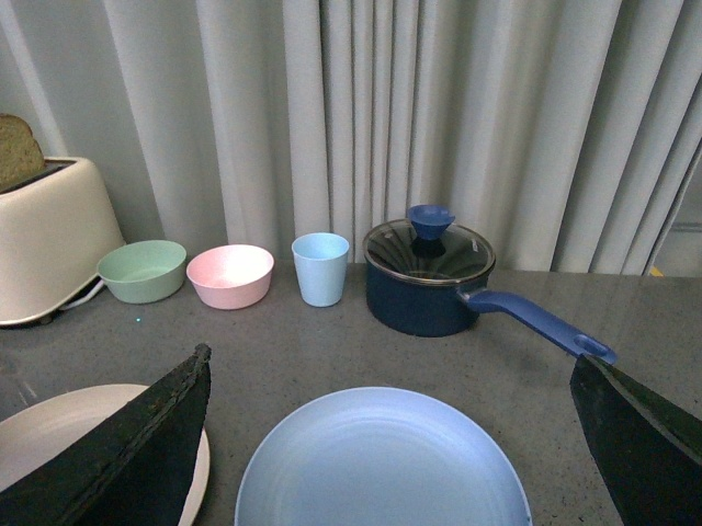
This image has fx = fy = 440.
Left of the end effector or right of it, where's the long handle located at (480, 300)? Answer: right
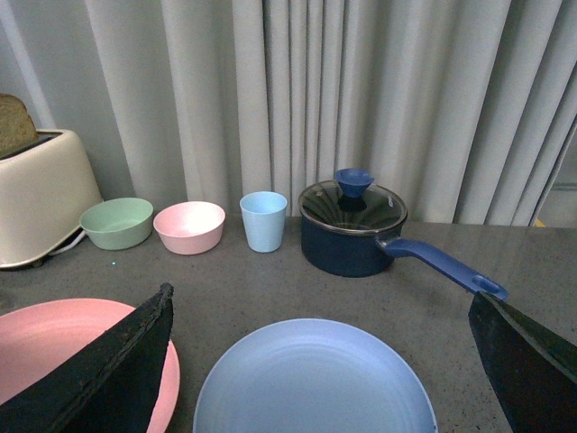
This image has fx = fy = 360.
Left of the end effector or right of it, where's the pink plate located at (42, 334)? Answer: left
